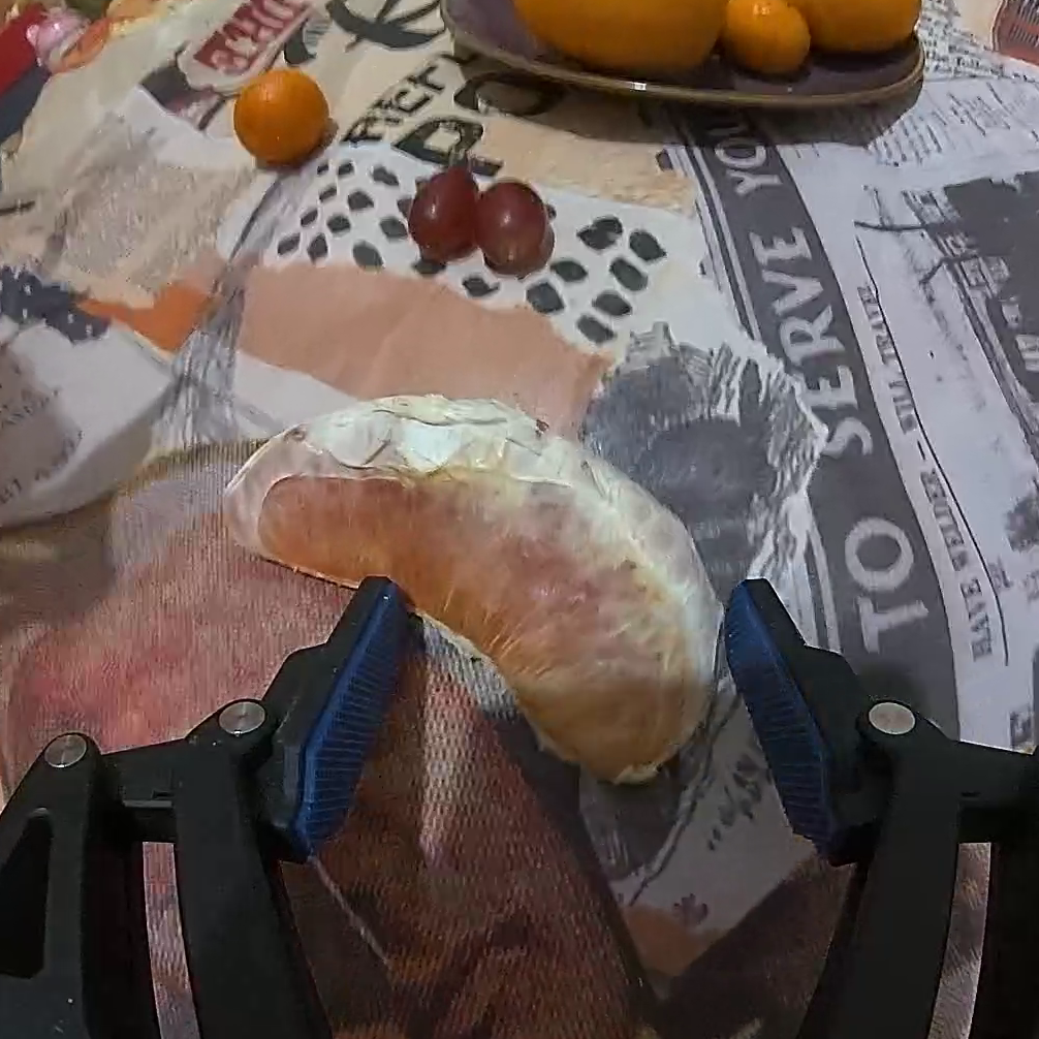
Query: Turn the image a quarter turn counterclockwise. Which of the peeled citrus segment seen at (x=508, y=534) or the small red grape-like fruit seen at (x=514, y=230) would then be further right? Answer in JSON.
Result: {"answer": "the peeled citrus segment"}
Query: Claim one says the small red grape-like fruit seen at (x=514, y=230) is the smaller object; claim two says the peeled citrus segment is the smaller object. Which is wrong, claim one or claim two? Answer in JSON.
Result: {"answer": "claim two"}
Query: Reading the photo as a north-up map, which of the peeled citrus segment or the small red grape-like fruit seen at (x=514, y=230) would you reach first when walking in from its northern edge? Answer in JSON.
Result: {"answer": "the small red grape-like fruit"}
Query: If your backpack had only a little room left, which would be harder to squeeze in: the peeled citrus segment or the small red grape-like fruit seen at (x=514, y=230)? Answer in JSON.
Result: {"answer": "the peeled citrus segment"}
